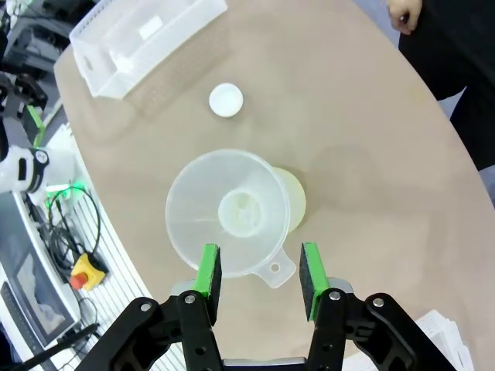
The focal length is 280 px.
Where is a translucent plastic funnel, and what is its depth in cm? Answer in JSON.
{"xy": [227, 200], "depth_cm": 26.4}
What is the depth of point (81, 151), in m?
0.519
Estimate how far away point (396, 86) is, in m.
0.369
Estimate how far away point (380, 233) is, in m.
0.382
